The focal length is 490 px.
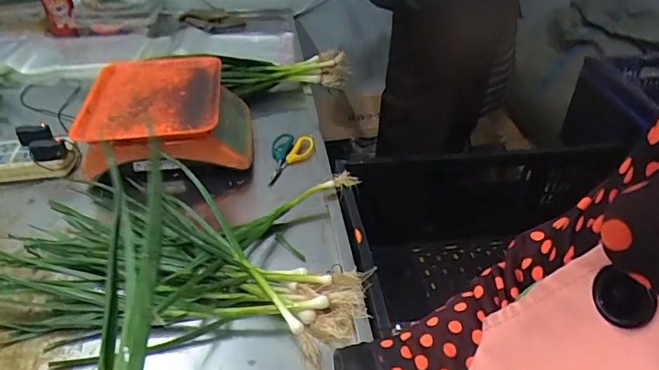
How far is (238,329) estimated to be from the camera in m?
0.66

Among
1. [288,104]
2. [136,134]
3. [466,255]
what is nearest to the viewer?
[136,134]

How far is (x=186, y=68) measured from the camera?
3.131 feet

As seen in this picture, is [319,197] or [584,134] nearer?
[319,197]

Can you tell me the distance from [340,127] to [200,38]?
0.56 metres

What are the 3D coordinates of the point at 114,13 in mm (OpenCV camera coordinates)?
(-590, -471, 1340)

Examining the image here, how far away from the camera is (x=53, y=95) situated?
1.17 m

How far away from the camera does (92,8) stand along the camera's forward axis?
4.410 ft

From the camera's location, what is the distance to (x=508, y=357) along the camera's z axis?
0.25 m

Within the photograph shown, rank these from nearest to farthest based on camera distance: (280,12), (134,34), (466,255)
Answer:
(466,255) < (134,34) < (280,12)

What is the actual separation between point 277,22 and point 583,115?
2.997 ft

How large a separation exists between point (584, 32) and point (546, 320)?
5.153 feet

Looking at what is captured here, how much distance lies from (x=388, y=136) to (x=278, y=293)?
759 millimetres

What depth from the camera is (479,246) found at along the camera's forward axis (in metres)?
1.02

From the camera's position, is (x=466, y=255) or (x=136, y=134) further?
(x=466, y=255)

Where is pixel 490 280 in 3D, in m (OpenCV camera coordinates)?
(0.121, 0.071, 0.365)

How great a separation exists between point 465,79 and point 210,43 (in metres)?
0.72

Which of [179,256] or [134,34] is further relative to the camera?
[134,34]

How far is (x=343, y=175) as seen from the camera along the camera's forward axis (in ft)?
2.70

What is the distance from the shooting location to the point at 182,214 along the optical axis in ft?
2.47

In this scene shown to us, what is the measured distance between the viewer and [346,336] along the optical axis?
62.3 cm

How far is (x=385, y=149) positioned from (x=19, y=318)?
93.3 centimetres

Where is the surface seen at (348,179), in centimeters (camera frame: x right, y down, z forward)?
(3.2, -1.0, 81.6)
